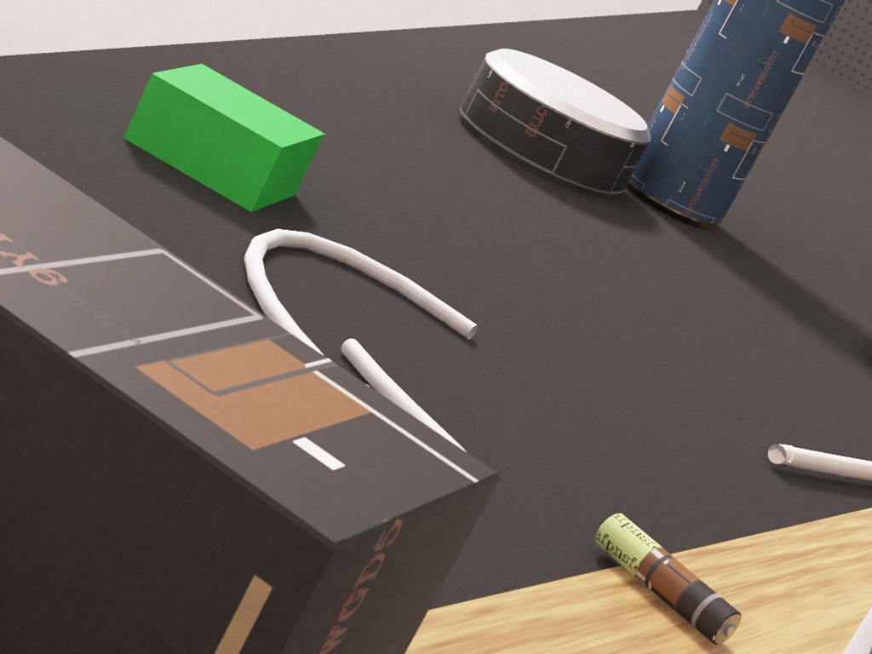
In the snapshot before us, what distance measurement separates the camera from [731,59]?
3.050 feet

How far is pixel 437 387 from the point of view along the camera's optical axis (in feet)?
1.97

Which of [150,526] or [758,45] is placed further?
[758,45]

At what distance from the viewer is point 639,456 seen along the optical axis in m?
0.63

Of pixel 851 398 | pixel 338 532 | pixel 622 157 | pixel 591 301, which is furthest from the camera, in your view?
pixel 622 157

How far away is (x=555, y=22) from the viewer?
4.319 feet

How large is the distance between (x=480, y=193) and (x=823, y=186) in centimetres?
45.6

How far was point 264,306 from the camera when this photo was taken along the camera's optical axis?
0.59 metres

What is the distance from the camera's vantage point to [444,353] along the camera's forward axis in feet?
2.07

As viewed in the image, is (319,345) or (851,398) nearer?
(319,345)

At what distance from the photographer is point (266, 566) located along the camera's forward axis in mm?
309

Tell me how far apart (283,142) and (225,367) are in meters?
0.33

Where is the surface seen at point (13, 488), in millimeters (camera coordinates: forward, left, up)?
(327, 68, -26)

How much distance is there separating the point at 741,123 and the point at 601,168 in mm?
77

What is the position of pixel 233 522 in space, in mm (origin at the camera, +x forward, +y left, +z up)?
(310, 31, -30)

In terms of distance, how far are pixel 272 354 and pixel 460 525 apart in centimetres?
4.5

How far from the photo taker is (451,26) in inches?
44.61
